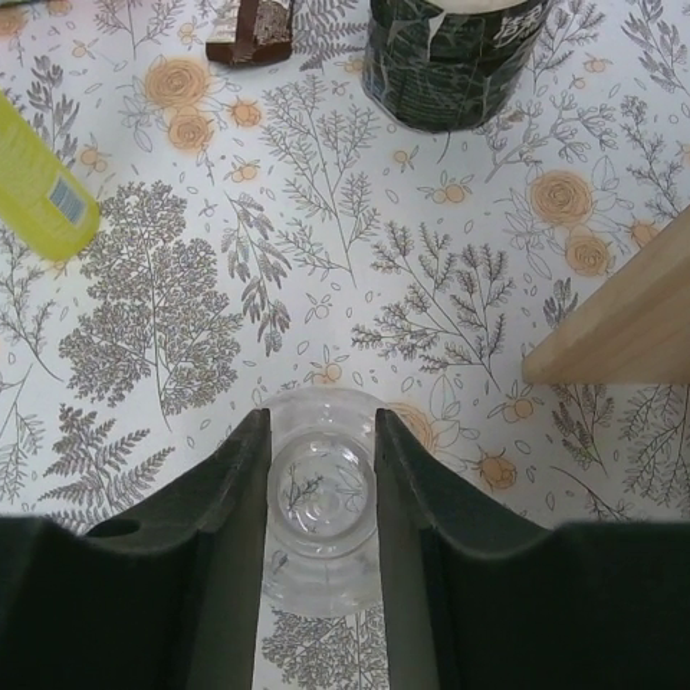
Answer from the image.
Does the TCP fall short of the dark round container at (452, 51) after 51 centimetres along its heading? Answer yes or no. no
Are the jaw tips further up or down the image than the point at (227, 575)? up
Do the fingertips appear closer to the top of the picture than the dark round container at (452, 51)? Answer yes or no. no
